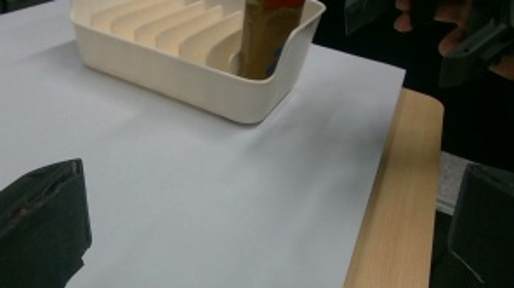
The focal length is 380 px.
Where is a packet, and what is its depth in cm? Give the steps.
Location: (271, 21)
Edges: (244, 12), (300, 19)
Size in pixels = √((300 - 244)² + (19 - 12)²) = 56 px
Actual size ≈ 5.0 cm
Distance = focal length · actual size / size in pixels = 380 · 5.0 / 56 = 33.9 cm
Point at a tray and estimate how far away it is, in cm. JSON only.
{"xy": [153, 59], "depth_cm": 34.6}
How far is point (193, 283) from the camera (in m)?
0.217
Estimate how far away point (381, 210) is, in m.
0.316
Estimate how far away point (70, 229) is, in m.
0.082
